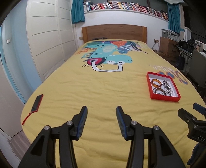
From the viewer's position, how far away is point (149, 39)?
1481mm

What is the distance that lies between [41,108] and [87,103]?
0.308 metres

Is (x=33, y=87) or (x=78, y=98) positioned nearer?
(x=78, y=98)

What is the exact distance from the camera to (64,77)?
60.6cm

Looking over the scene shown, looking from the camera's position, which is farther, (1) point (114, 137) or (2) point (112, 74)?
(2) point (112, 74)

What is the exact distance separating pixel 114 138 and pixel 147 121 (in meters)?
0.147

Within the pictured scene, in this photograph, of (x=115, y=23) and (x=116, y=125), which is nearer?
(x=116, y=125)

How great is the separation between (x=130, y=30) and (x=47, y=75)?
1907mm

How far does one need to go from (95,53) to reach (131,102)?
855 mm

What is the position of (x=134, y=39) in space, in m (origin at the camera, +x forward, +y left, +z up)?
(1.524, -0.767, 1.128)

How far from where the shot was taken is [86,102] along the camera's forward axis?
377 mm

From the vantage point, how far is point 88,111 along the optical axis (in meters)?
0.337

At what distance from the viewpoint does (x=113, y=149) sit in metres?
0.202

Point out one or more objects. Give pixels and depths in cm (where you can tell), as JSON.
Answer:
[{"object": "wooden headboard", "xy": [114, 32], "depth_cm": 149.9}, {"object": "strap", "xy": [26, 117]}]

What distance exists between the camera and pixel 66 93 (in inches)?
17.23

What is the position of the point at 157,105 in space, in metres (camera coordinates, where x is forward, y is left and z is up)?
(0.307, -0.266, -0.085)

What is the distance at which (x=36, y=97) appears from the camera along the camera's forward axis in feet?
1.498

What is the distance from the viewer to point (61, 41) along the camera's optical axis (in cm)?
120.7
